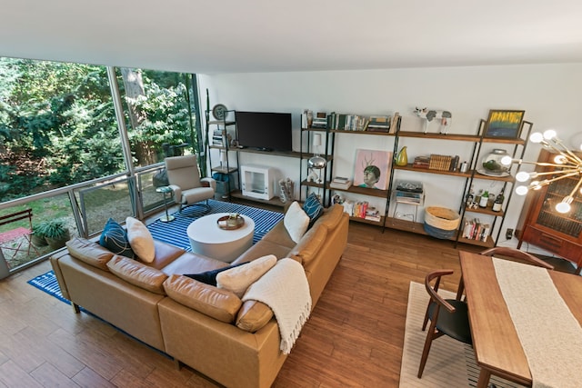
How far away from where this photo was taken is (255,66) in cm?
369

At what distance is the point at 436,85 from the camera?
3.66m

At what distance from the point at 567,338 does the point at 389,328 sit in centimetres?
128

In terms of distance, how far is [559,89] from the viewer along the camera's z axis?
316 cm

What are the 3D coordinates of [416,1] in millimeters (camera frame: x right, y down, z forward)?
(479, -734, 1034)

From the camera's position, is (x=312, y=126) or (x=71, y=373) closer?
(x=71, y=373)

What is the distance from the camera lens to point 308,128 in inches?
171

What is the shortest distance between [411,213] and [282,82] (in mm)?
3040

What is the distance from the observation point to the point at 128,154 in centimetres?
439

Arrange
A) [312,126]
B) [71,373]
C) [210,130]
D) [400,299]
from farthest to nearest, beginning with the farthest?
1. [210,130]
2. [312,126]
3. [400,299]
4. [71,373]

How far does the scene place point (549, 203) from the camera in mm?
3428

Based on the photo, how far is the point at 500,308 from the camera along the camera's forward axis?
1808 millimetres

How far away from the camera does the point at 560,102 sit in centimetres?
319

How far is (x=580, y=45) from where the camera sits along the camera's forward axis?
1.93m

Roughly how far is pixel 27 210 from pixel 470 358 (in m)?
4.98

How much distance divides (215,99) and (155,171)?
1.79 meters

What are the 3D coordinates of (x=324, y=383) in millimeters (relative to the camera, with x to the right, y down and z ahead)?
(253, 1451, 2074)

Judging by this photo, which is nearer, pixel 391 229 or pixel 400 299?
pixel 400 299

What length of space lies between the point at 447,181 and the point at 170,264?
12.6ft

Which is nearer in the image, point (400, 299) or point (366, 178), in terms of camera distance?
point (400, 299)

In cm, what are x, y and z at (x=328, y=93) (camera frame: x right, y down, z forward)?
(60, -160, 431)

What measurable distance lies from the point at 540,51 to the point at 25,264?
5762mm

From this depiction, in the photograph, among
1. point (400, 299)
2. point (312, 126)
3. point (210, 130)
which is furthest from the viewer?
point (210, 130)
